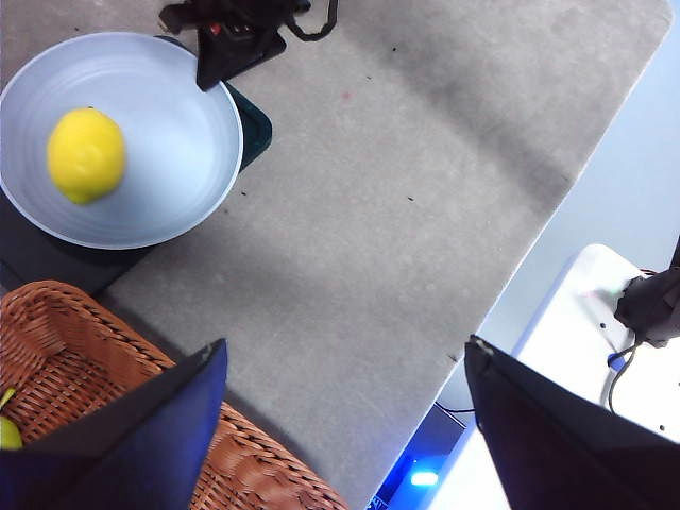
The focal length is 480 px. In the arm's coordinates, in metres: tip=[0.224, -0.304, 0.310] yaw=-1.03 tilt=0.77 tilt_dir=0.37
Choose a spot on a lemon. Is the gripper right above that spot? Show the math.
Lemon: pixel (86, 146)
Where the gripper would land: (291, 434)
Offset right in the image ≈ -0.176 m
Offset up in the image ≈ 0.214 m
Image right, in the arm's axes = (cos(yaw), sin(yaw)) = (cos(-1.03), sin(-1.03)) = (0.515, -0.857)
Image up, in the arm's axes = (-sin(yaw), cos(yaw)) = (0.857, 0.515)
Move = offset right × image right + offset up × image up = -0.176 × (0.515, -0.857) + 0.214 × (0.857, 0.515) = (0.093, 0.261) m
Goal = tip + move = (0.224, -0.304) + (0.093, 0.261) = (0.317, -0.043) m
Distance to move = √(0.093² + 0.261²) = 0.277 m
Lined up (within 0.02 m)? 0.277 ≥ 0.02, so no
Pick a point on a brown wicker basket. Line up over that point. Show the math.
Brown wicker basket: pixel (71, 356)
Where the gripper would land: (291, 434)
Offset right in the image ≈ -0.175 m
Offset up in the image ≈ 0.057 m
Image right, in the arm's axes = (cos(yaw), sin(yaw)) = (cos(-1.03), sin(-1.03)) = (0.515, -0.857)
Image up, in the arm's axes = (-sin(yaw), cos(yaw)) = (0.857, 0.515)
Move = offset right × image right + offset up × image up = -0.175 × (0.515, -0.857) + 0.057 × (0.857, 0.515) = (-0.041, 0.179) m
Goal = tip + move = (0.224, -0.304) + (-0.041, 0.179) = (0.183, -0.125) m
Distance to move = √((-0.041)² + 0.179²) = 0.184 m
Already lined up (within 0.02 m)? 0.184 ≥ 0.02, so no
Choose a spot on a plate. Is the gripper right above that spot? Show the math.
Plate: pixel (183, 133)
Where the gripper would land: (291, 434)
Offset right in the image ≈ -0.115 m
Offset up in the image ≈ 0.269 m
Image right, in the arm's axes = (cos(yaw), sin(yaw)) = (cos(-1.03), sin(-1.03)) = (0.515, -0.857)
Image up, in the arm's axes = (-sin(yaw), cos(yaw)) = (0.857, 0.515)
Move = offset right × image right + offset up × image up = -0.115 × (0.515, -0.857) + 0.269 × (0.857, 0.515) = (0.171, 0.237) m
Goal = tip + move = (0.224, -0.304) + (0.171, 0.237) = (0.395, -0.067) m
Distance to move = √(0.171² + 0.237²) = 0.292 m
Lined up (within 0.02 m)? 0.292 ≥ 0.02, so no
